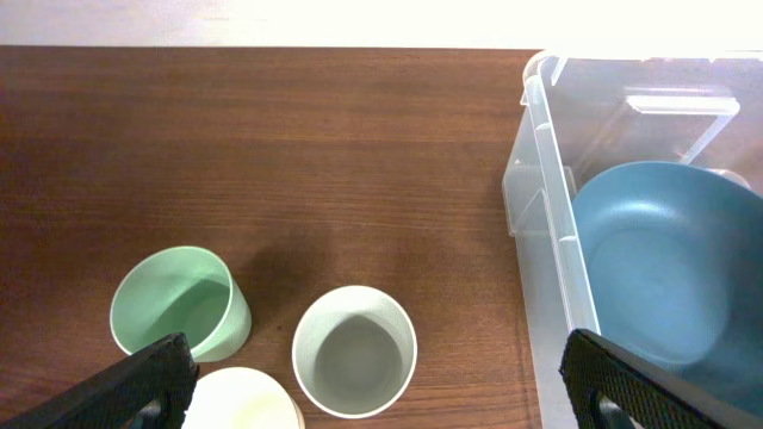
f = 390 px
Q1. In the photo, is the white cup located at (354, 349) further right or further left than the green cup located at (180, 303)?
(a) left (b) right
A1. b

Q2. Would a 30 cm forward shift leave the gripper's fingertips beyond the white cup located at (354, 349)?
(a) Yes (b) No
A2. a

Q3. is the pale cup located at (244, 403) right of your jaws?
(a) No (b) Yes
A3. a

Q4. In the wrist camera image, which vertical direction is the pale cup located at (244, 403) from the green cup located at (180, 303)? Select down or up.
(a) down (b) up
A4. a

